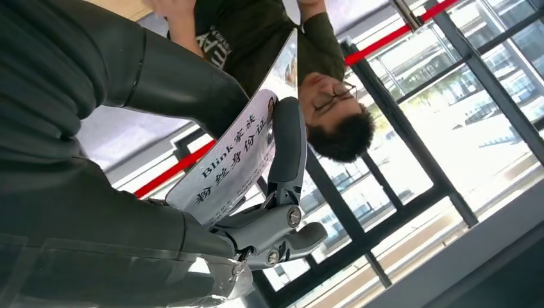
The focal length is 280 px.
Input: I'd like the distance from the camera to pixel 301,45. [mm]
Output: Its depth is about 913 millimeters.
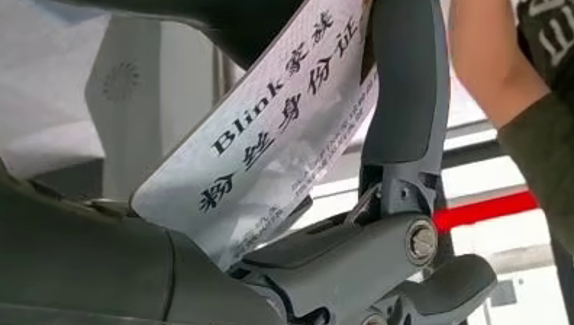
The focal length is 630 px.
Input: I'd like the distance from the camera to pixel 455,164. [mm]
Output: Its depth is about 3577 millimeters.
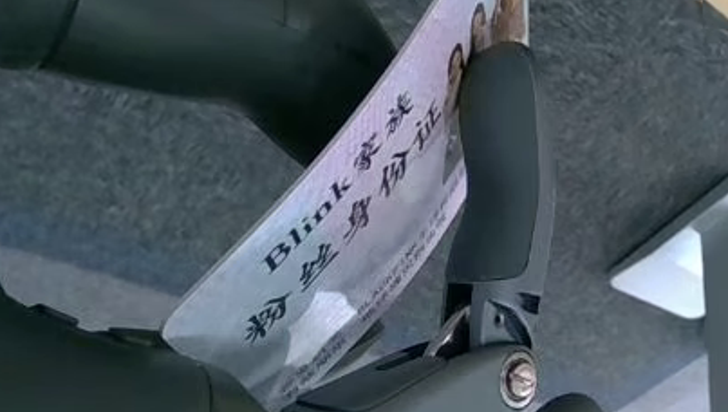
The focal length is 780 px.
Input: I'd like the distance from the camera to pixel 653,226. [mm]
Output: Its depth is about 1370 millimeters.
